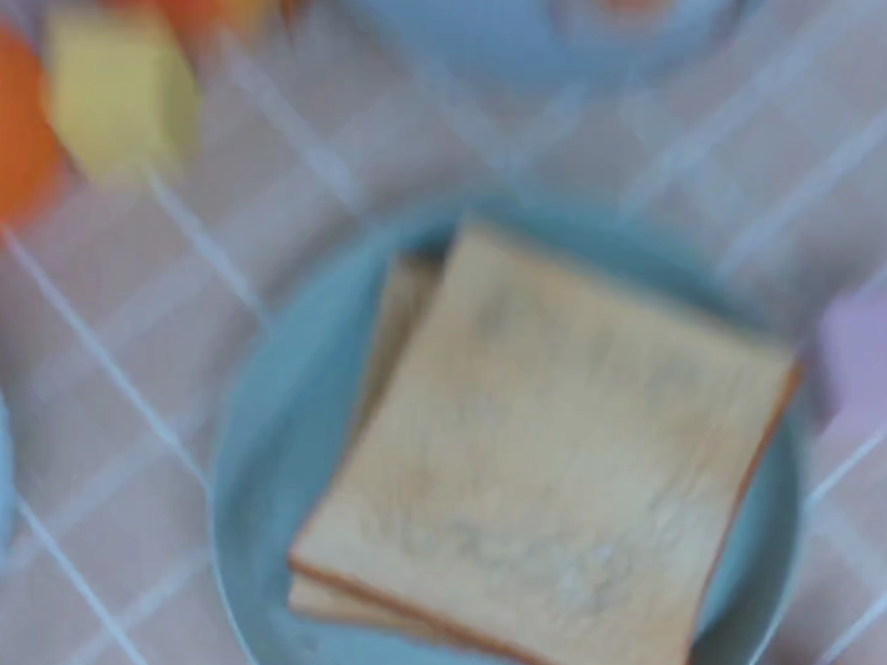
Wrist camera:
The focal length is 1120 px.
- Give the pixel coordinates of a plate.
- (x=302, y=631)
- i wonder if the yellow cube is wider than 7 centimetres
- No
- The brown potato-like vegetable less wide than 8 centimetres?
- I'd need a view that shows the brown potato-like vegetable, and this one doesn't.
